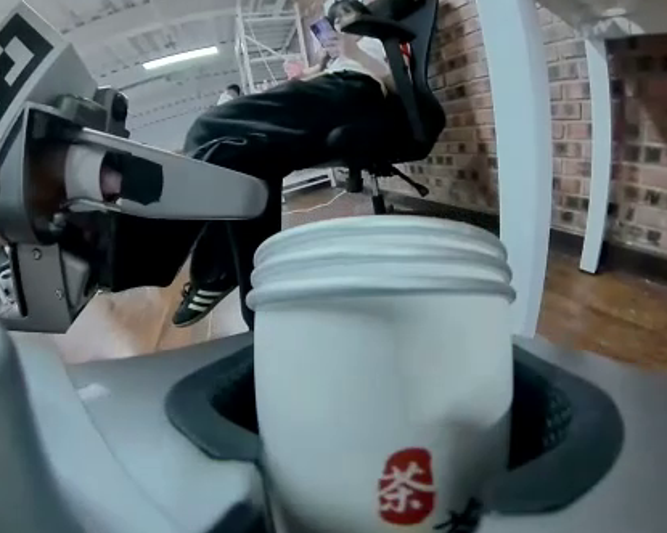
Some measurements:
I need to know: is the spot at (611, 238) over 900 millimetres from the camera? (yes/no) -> No
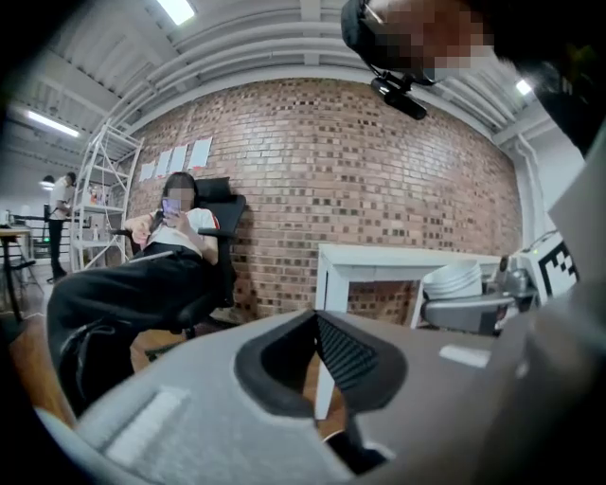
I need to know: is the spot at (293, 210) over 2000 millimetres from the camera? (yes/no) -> No
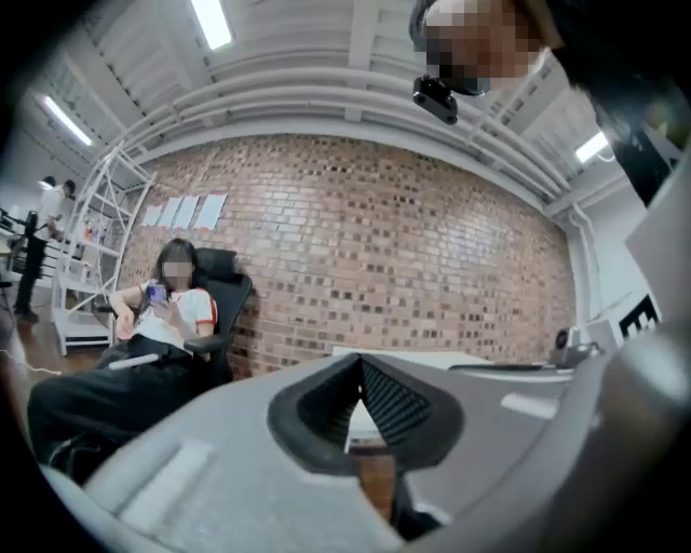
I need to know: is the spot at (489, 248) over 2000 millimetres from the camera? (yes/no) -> No
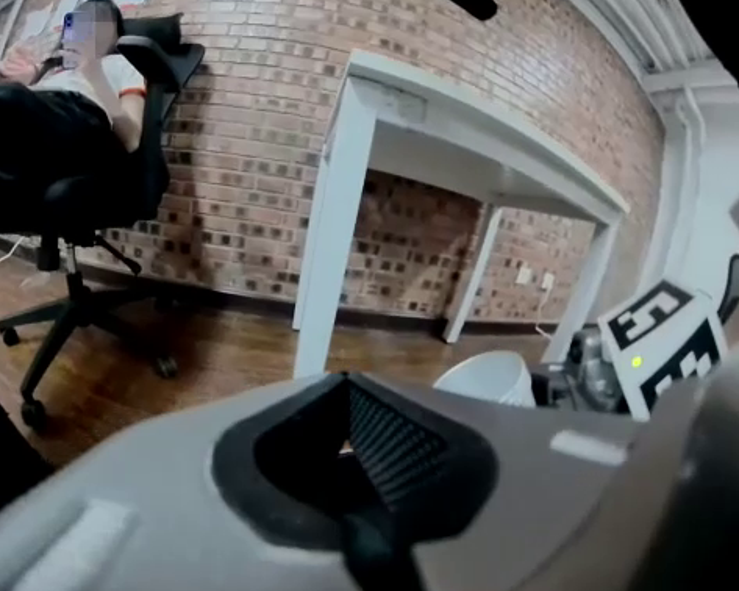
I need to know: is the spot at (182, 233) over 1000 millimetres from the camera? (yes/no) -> No
